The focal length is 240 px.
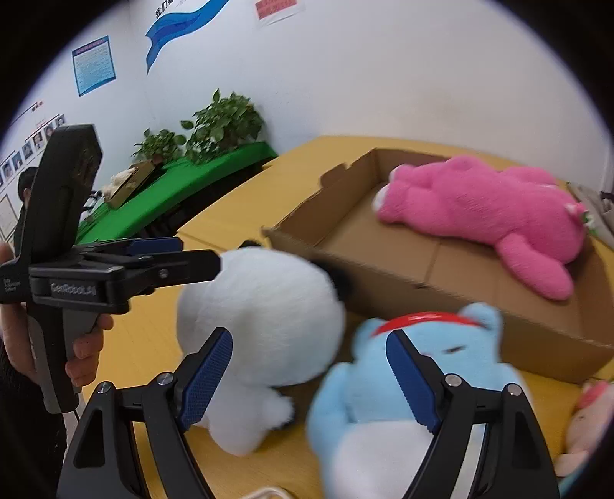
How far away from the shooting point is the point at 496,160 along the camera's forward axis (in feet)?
1.828

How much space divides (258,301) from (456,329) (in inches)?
5.72

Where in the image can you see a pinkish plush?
(587, 422)

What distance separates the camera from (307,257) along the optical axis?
0.797ft

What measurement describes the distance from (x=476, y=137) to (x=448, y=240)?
2.149 feet

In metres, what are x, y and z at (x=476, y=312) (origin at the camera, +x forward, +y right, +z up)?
(0.150, 0.133, -0.037)

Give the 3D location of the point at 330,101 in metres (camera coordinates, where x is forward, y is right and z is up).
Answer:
(0.828, 0.094, 0.702)

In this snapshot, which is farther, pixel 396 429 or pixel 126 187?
pixel 126 187

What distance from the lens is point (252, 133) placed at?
106.8cm

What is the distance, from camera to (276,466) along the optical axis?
153mm

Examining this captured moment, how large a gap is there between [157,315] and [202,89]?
147.0cm

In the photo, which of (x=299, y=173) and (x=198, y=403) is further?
(x=299, y=173)

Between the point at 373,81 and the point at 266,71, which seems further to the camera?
the point at 266,71

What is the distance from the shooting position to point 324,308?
0.185 metres

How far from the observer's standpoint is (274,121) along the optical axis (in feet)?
3.416

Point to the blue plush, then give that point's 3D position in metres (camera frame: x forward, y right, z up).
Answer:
(378,398), at (0.129, 0.045, -0.085)

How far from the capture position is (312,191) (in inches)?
20.54

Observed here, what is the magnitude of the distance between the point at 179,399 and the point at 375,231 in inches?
13.83

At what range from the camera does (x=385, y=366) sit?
0.461 feet
